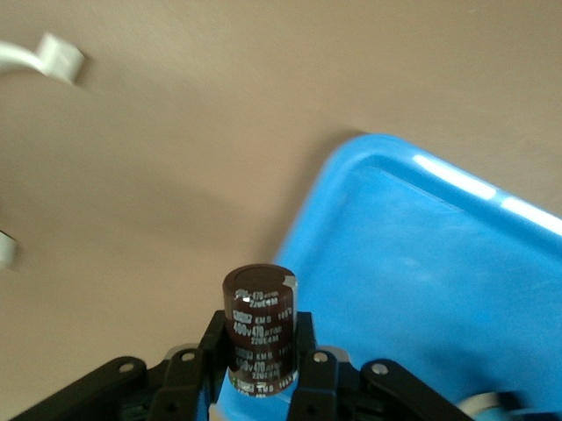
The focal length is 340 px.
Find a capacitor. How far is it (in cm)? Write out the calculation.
Position in the image: (260, 333)
Edge pixels: (259, 264), (259, 396)
Span in the image = 396 − 264 = 132 px
True span ≈ 5.2 cm
Distance = focal length × true span / span in the image = 340 × 5.2 / 132 = 13.4 cm
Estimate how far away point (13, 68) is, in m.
0.264
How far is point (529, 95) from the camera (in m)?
0.237
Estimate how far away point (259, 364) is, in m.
0.130
